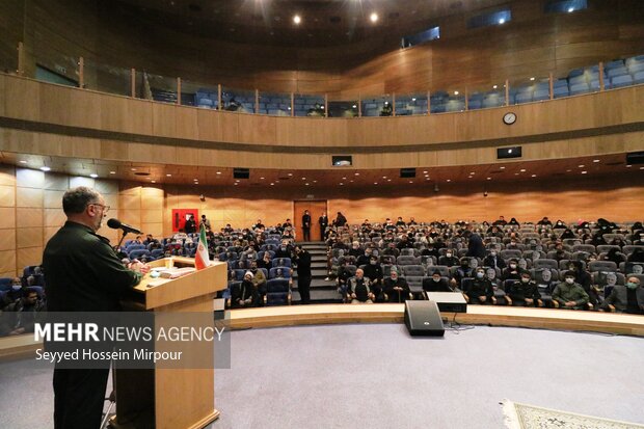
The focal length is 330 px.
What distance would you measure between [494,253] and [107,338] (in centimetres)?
735

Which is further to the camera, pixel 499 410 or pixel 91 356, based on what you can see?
pixel 499 410

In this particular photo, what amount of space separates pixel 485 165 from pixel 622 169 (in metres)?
5.35

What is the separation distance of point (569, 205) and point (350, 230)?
8.84 m

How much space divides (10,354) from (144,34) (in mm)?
14213

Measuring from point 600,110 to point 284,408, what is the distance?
11.3 m

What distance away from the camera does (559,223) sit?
10.7 m

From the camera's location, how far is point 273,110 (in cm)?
1092

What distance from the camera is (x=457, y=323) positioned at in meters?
3.70

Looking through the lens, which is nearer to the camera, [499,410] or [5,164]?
[499,410]

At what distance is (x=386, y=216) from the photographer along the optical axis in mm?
14914

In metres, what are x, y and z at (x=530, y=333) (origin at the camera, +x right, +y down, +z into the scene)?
(2.18, 1.25, 3.40)

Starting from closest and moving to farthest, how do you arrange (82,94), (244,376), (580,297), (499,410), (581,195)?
(499,410)
(244,376)
(580,297)
(82,94)
(581,195)

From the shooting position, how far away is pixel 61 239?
159 cm

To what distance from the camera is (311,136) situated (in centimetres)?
1099

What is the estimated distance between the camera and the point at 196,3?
1269cm

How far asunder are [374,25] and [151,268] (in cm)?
1580

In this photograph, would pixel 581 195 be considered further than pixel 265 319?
Yes

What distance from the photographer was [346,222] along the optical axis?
1443cm

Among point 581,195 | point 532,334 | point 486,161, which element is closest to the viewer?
point 532,334

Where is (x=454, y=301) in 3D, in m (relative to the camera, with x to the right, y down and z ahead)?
(1.49, 0.98, 3.66)

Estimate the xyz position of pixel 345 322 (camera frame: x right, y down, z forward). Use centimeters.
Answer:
(27, 125, 377)

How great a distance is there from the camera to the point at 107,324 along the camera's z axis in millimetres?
1681
